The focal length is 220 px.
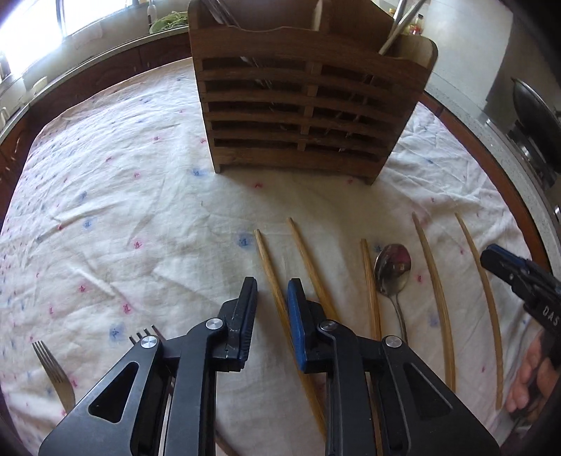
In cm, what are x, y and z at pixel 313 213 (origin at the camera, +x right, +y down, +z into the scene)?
(3.2, -1.2, 15.7)

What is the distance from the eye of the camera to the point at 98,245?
131mm

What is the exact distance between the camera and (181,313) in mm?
115

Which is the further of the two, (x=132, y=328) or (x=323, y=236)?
(x=323, y=236)

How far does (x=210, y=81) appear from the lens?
4.14 inches

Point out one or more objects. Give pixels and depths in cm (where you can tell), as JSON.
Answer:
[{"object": "stove", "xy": [529, 151]}, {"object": "metal spoon", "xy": [392, 270], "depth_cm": 12.1}, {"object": "wooden utensil holder", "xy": [301, 116], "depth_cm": 12.7}]

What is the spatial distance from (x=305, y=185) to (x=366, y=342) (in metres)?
0.13

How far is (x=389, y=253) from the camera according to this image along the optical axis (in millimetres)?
125

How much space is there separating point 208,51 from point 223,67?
1.4 centimetres

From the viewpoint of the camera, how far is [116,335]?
0.10 m

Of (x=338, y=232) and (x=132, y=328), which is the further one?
(x=338, y=232)

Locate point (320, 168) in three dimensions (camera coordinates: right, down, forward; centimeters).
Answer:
(4.2, -5.1, 17.1)

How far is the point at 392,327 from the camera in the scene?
0.380ft

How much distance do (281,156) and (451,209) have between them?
0.19m

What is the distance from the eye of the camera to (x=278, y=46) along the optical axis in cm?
8.6

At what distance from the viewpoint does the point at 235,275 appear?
13.0 centimetres

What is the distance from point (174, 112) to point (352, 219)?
23.7 cm

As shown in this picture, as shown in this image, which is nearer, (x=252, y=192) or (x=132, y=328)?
(x=132, y=328)
